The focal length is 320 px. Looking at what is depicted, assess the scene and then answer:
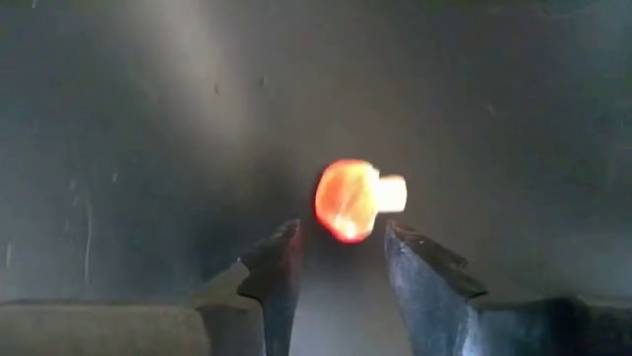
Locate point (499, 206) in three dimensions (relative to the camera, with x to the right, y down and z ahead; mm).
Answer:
(84, 12, 148)

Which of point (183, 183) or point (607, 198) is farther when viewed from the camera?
point (607, 198)

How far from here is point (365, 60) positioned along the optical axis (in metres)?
0.14

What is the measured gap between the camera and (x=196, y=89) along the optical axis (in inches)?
4.77

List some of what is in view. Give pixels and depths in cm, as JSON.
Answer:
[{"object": "mushroom", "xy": [356, 201], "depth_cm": 12.3}]

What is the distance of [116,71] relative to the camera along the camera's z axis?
11.5cm

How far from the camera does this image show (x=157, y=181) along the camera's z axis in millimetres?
118

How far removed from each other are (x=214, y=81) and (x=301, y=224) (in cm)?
6.5

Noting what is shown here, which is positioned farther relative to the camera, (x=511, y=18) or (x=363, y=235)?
(x=511, y=18)

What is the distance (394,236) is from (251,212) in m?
0.06

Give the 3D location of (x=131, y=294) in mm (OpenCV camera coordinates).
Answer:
(-68, 42, 116)

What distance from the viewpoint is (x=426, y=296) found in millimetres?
75

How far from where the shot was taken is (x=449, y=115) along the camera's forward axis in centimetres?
14.3

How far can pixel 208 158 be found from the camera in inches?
4.79

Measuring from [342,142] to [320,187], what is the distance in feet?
0.07

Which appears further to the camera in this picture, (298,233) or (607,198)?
(607,198)

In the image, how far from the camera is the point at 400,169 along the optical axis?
138mm

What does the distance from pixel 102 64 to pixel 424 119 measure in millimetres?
128
